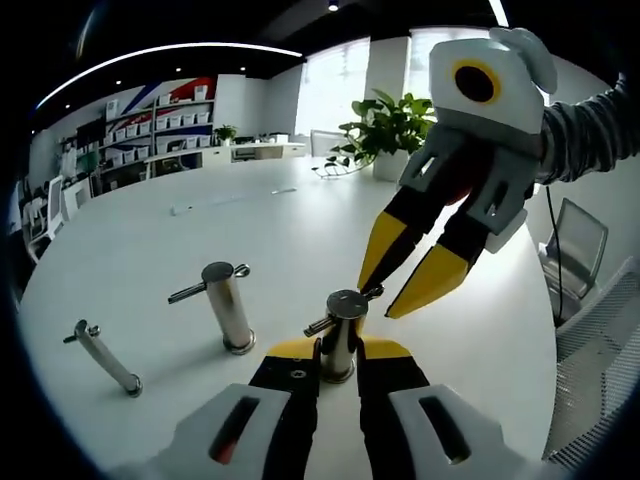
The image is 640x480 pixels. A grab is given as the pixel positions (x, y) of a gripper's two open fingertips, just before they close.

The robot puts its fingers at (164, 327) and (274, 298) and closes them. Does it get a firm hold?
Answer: Yes

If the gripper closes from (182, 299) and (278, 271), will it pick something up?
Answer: No

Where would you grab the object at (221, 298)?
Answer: [[160, 316], [286, 295]]

